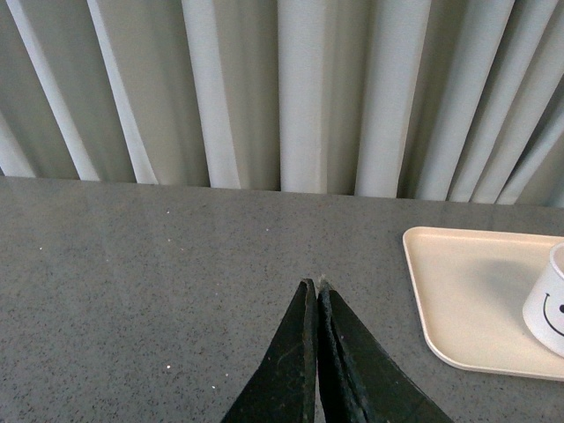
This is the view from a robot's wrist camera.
Query: Between the spot at (307,367) and the spot at (279,100), what's closest to the camera?
Result: The spot at (307,367)
Query: Please report the distance between the lens and the spot at (63,33).
Result: 0.503 metres
Query: How far are the spot at (63,33) and the spot at (307,367) from each other?
Result: 0.616 metres
Query: Checking: how far is the spot at (545,132) from the spot at (441,80)?
Result: 0.174 metres
Query: distance from camera to the spot at (545,132)?
Result: 0.513 metres
Query: I'd like the distance from the camera to the spot at (471,321).
Result: 0.382 metres
Query: Report the depth value at the spot at (441,80).
Result: 0.505 metres
